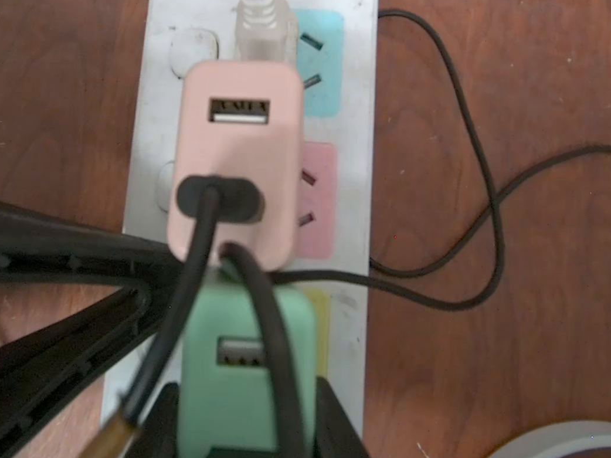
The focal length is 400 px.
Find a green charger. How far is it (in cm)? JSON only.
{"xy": [224, 380], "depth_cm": 7.2}
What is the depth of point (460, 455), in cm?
14.0
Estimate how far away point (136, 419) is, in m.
0.069
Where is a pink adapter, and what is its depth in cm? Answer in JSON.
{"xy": [240, 135], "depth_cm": 8.0}
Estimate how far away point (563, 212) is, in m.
0.152
